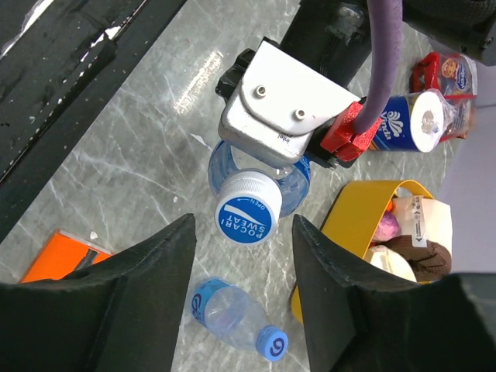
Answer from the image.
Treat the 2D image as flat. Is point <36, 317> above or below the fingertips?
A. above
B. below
B
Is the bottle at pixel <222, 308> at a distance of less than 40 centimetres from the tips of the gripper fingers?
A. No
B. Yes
B
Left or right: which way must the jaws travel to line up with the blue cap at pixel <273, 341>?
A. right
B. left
A
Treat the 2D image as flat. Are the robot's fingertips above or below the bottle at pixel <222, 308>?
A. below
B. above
B
